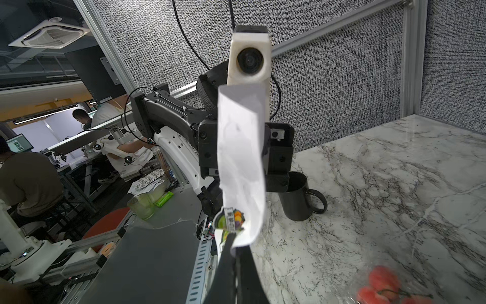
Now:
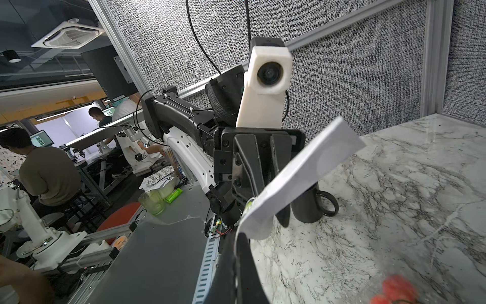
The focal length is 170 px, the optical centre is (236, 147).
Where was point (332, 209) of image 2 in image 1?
[321, 207]
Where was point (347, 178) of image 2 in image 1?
[335, 177]
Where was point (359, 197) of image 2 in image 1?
[346, 194]
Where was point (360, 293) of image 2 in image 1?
[348, 286]
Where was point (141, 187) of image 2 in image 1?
[130, 191]
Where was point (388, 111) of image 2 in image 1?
[371, 112]
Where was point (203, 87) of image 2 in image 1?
[193, 89]
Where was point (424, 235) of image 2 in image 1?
[405, 228]
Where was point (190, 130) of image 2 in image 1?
[183, 130]
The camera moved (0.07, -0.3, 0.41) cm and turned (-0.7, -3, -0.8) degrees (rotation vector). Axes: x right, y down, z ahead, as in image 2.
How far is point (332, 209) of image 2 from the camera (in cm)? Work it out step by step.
Match in image 1: (321, 207)
Lens distortion: small
Without the rotation = (321, 207) rotated by (0.7, 3, 0.8) degrees = (331, 208)
Disparity in x = 331 - 332 = -1 px, too small to triangulate
Estimated depth ≈ 46.0 cm
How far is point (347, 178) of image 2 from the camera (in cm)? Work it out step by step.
Match in image 1: (335, 177)
Lens distortion: small
Without the rotation = (335, 177) rotated by (0.7, 3, 0.8) degrees = (347, 177)
Disparity in y = 177 - 178 = -1 px, too small to triangulate
Estimated depth ≈ 53.8 cm
